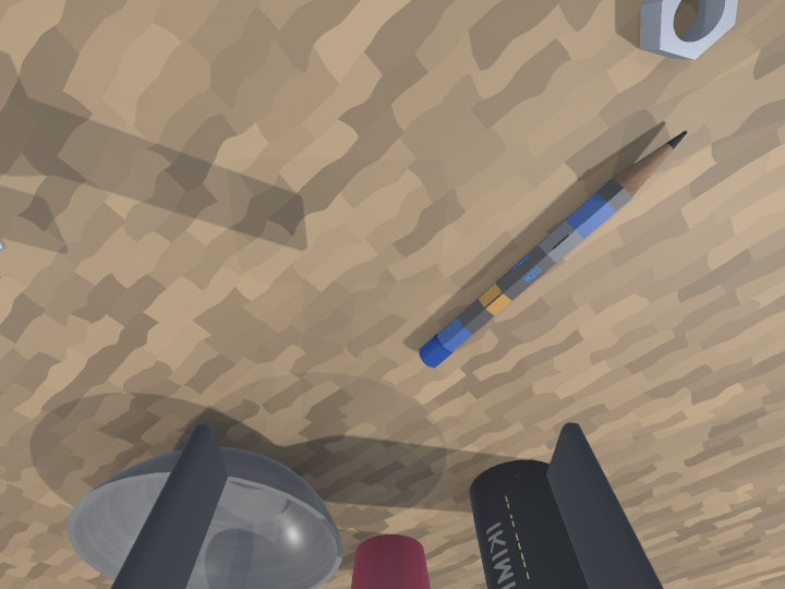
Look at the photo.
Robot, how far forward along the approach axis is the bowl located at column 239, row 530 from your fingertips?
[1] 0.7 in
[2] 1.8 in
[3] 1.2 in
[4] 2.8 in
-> [4] 2.8 in
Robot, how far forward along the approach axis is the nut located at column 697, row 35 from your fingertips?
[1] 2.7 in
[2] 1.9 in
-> [1] 2.7 in
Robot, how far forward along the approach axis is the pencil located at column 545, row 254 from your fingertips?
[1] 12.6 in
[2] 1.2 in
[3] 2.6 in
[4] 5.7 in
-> [3] 2.6 in
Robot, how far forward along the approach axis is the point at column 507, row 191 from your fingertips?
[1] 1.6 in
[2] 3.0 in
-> [2] 3.0 in
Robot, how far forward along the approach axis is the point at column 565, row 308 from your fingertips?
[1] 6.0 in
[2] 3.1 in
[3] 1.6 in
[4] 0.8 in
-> [2] 3.1 in
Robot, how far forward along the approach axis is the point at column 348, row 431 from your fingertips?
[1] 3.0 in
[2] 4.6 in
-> [1] 3.0 in
